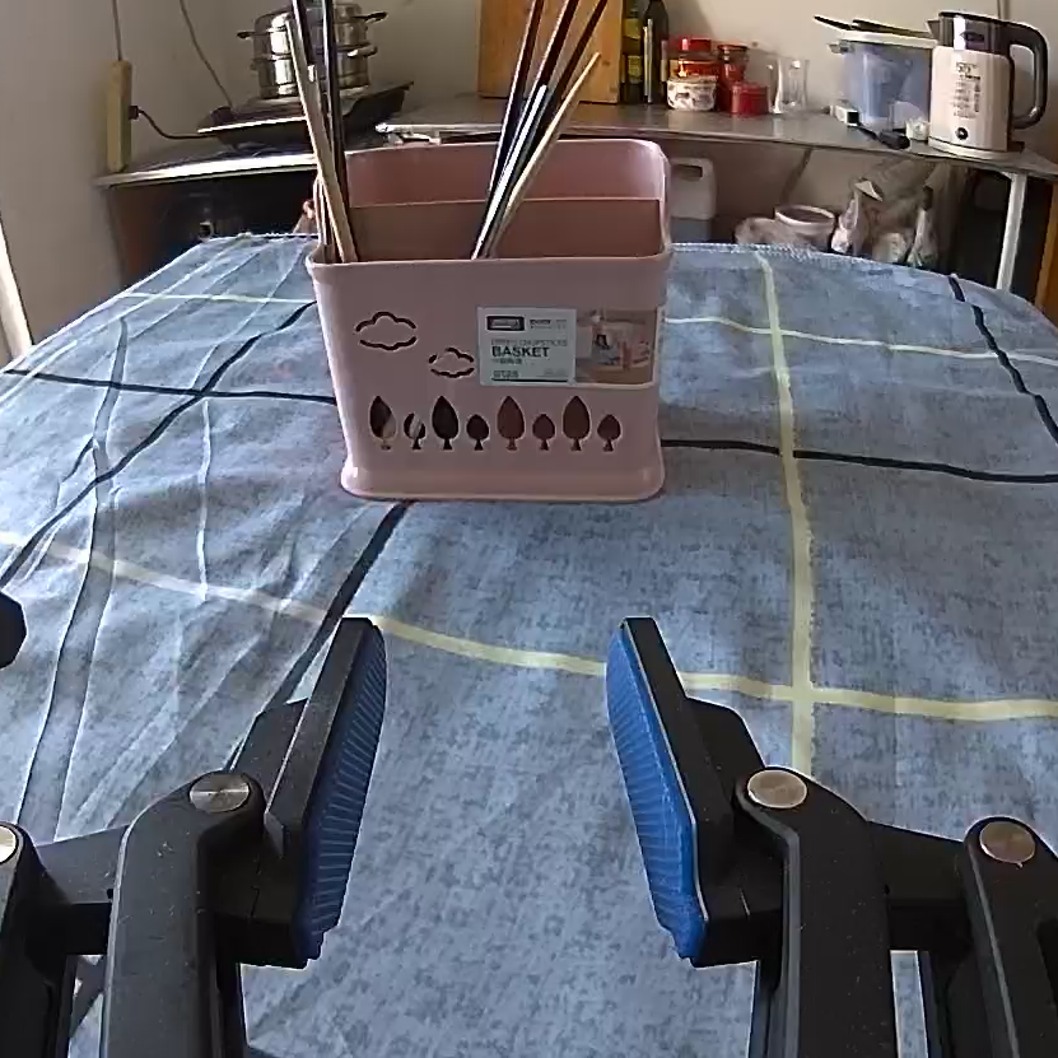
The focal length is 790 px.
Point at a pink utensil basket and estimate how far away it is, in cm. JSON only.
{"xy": [506, 376], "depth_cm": 31.6}
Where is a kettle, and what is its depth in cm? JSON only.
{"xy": [973, 117], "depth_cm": 98.1}
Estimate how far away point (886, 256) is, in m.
1.41
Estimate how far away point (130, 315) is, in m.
0.57
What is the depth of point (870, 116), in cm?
124.6
